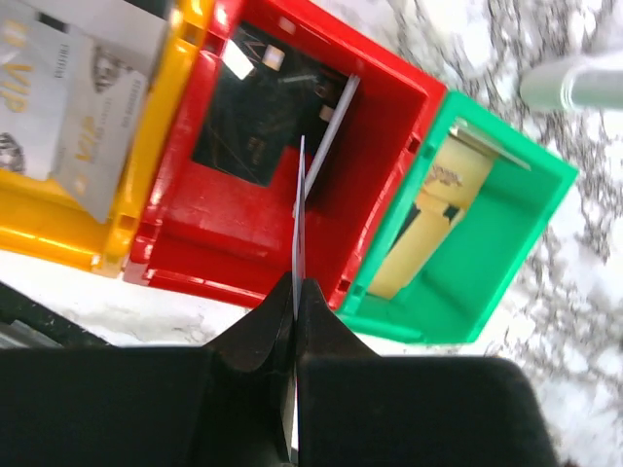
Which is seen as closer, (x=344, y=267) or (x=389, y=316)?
(x=344, y=267)

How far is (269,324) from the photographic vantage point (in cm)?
9.3

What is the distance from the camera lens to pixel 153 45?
0.205 m

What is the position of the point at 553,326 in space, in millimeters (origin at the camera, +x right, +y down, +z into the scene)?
(276, 102, 435)

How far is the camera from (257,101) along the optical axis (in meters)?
0.222

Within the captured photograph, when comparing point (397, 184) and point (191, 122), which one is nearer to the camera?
point (191, 122)

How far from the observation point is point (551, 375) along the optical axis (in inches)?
18.60

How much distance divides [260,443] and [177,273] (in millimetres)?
179

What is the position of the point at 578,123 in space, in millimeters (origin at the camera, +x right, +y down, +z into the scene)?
(234, -102, 334)

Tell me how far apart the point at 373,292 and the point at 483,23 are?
22.2cm

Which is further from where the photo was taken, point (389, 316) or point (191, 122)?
point (389, 316)

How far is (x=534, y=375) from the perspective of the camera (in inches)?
18.14

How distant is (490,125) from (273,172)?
0.132 metres

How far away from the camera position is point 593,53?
0.310 meters

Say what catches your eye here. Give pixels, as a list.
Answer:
- thin pale credit card (298, 224)

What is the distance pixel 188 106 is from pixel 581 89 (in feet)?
0.824

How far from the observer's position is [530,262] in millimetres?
383

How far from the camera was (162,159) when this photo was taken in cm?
16.9
